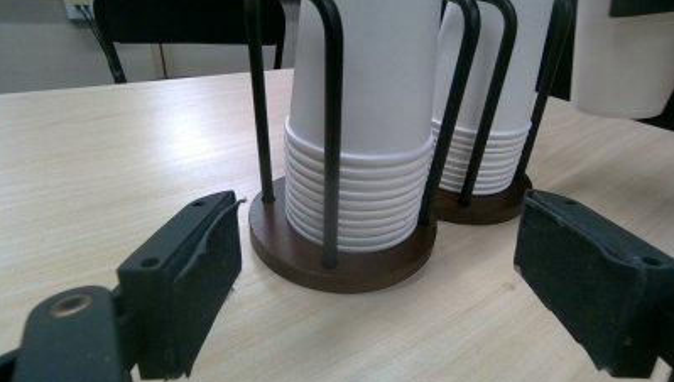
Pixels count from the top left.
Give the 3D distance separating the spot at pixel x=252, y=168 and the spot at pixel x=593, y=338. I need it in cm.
24.0
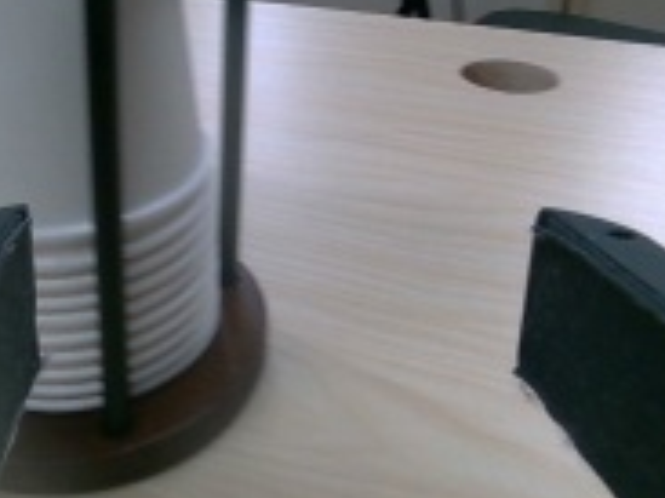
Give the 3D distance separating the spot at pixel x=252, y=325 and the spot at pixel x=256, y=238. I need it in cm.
6.4
